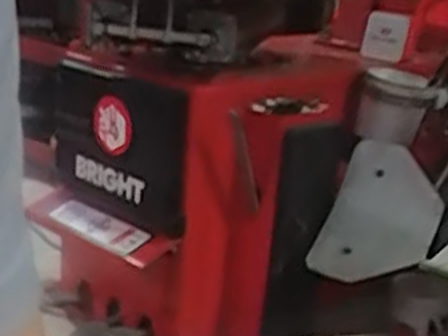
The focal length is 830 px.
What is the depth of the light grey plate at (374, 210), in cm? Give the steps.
Opposite edges: (404, 147), (345, 283)
Physical size: about 23.2 cm
Apparent size = sqrt((404 - 345)^2 + (283 - 147)^2) = 148 px
Depth = focal length * physical size / apparent size = 830 * 23.2 / 148 = 130.1 cm
